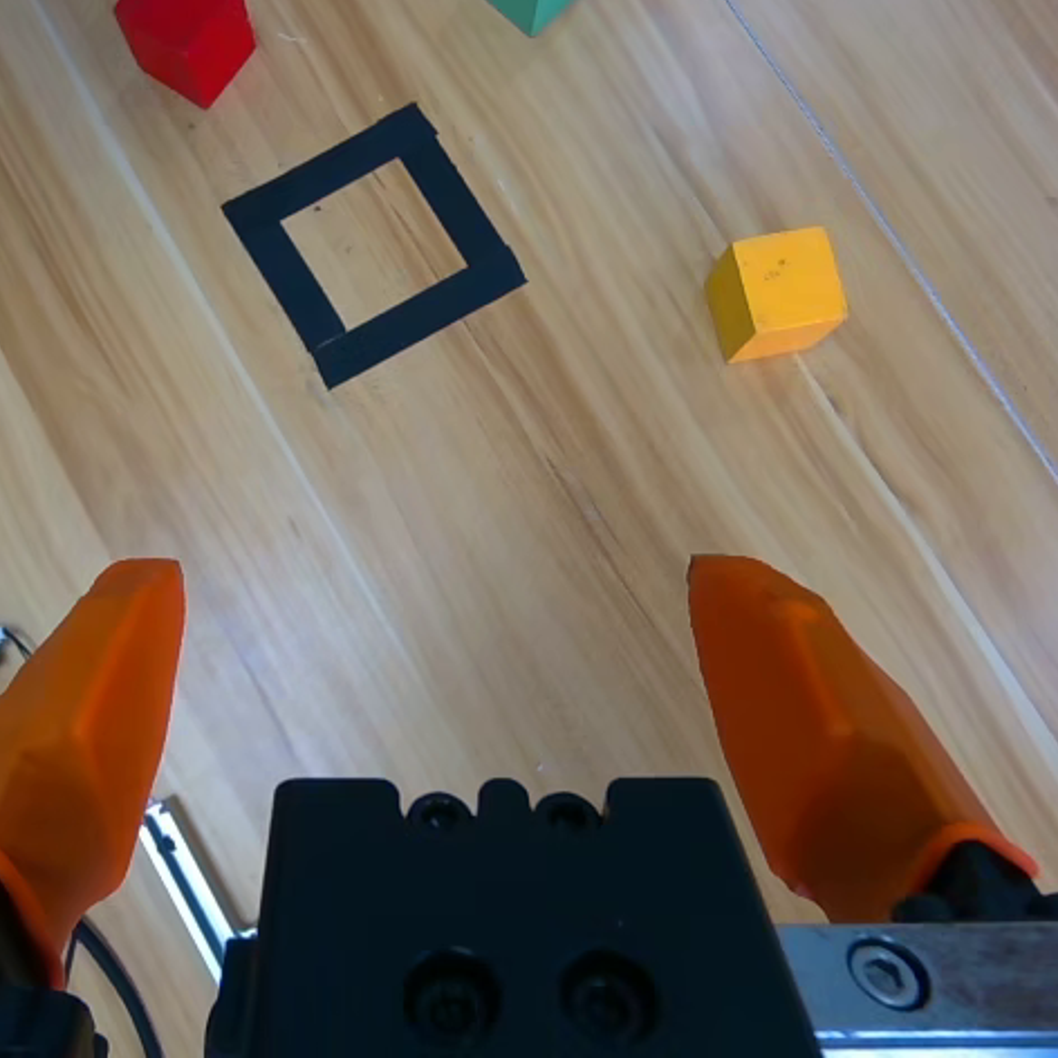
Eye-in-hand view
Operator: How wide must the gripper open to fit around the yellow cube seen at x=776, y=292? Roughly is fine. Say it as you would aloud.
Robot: five centimetres
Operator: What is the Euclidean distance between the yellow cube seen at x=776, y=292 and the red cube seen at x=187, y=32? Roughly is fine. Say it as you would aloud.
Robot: twenty-seven centimetres
